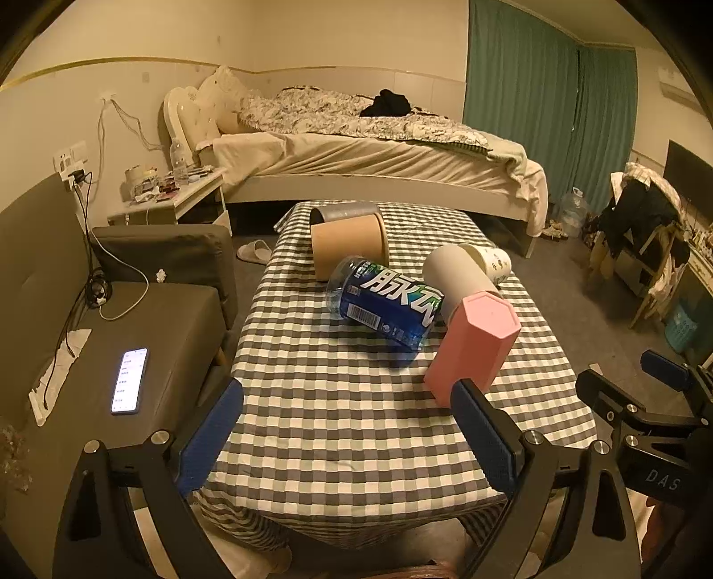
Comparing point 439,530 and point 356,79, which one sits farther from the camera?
point 356,79

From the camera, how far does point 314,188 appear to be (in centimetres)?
127.0

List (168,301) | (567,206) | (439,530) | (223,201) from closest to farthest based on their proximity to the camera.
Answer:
(439,530), (168,301), (223,201), (567,206)

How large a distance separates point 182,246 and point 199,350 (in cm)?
28.8

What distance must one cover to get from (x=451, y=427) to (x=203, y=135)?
1703 millimetres

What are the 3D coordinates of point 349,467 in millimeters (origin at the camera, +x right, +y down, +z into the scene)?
(2, 127, 187)

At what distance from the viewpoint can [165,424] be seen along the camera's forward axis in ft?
1.333

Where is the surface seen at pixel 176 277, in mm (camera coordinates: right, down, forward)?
(-498, -81, 690)

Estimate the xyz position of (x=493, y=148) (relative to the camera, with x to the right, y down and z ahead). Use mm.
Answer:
(749, -792, 1081)

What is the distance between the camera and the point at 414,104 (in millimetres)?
2111

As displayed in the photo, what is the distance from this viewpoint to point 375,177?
4.036 feet

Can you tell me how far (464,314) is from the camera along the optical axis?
190mm

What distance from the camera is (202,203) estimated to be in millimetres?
1176

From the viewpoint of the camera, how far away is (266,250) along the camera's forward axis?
1342 mm

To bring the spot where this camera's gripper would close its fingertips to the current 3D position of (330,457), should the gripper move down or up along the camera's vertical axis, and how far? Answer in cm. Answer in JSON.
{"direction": "down", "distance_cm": 8.6}

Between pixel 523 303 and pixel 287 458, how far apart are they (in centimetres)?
36.5

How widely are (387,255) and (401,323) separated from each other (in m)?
0.101

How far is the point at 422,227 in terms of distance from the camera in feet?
1.634

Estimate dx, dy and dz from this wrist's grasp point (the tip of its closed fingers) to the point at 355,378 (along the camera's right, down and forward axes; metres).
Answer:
(0.009, 0.035, 0.122)

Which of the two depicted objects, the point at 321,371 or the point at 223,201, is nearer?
the point at 321,371

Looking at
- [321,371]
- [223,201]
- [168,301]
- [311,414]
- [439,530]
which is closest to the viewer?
[311,414]

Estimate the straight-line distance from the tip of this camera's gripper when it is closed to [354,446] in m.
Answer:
0.107

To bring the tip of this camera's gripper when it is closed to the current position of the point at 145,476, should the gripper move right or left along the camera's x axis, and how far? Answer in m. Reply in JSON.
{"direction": "left", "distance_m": 0.053}

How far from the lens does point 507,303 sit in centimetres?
19.8

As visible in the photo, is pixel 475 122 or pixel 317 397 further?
pixel 475 122

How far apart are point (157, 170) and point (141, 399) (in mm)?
1208

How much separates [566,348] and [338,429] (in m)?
1.215
